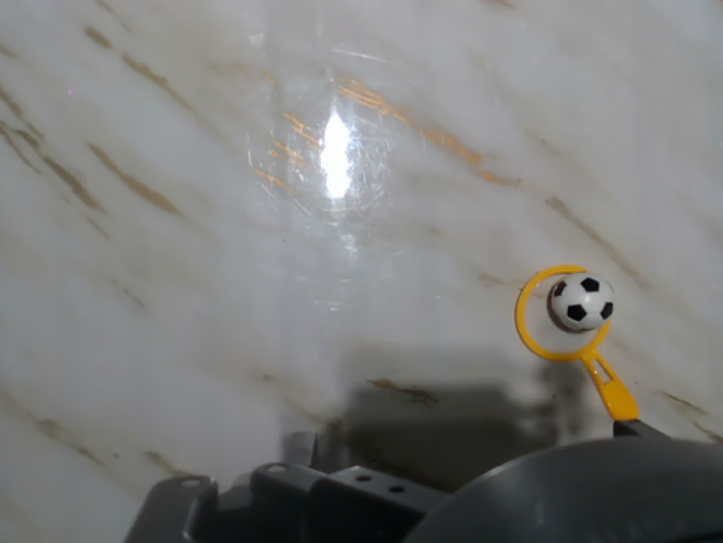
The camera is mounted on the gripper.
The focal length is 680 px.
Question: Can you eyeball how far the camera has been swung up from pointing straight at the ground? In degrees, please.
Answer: 2°.

